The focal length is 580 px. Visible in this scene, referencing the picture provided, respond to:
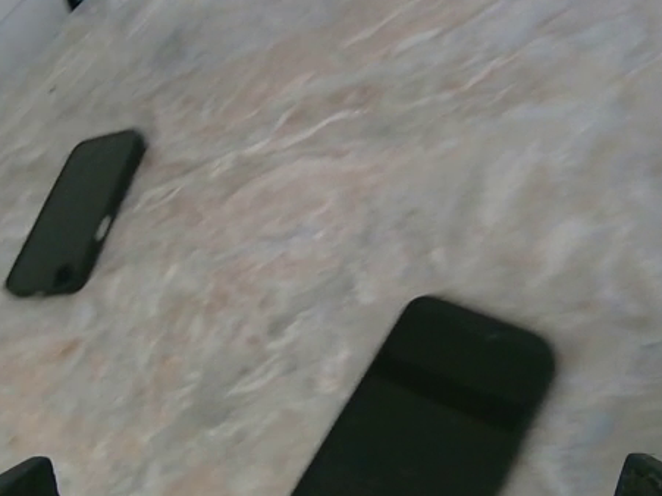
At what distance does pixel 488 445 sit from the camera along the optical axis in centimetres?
22.1

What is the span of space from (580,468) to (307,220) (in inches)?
7.80

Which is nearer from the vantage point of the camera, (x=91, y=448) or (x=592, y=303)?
(x=592, y=303)

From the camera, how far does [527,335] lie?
240 mm

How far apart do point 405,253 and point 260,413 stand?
0.364 ft

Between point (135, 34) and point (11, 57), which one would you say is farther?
point (11, 57)

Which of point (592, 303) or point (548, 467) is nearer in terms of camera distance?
point (548, 467)

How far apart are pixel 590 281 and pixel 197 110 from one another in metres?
0.329

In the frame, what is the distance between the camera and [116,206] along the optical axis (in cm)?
42.7

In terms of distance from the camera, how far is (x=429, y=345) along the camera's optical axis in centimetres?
25.5

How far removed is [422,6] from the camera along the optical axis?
0.434 meters

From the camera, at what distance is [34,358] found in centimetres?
36.4

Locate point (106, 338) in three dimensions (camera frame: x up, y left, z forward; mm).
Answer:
(-56, 139, 351)

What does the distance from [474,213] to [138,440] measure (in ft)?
0.700

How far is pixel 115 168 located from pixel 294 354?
24.2cm

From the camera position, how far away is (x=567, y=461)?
216 mm

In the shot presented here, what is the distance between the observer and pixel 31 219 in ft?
1.526

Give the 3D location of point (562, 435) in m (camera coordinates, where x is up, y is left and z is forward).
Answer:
(-0.074, -0.091, 0.223)

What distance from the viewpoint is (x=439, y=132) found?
13.69 inches

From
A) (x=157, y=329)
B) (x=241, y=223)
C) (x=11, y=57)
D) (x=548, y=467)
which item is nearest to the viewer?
(x=548, y=467)

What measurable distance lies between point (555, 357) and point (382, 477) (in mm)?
85

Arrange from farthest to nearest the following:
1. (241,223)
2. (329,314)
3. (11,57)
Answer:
(11,57) → (241,223) → (329,314)

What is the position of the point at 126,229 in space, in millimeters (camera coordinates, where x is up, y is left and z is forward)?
(13, 145, 408)
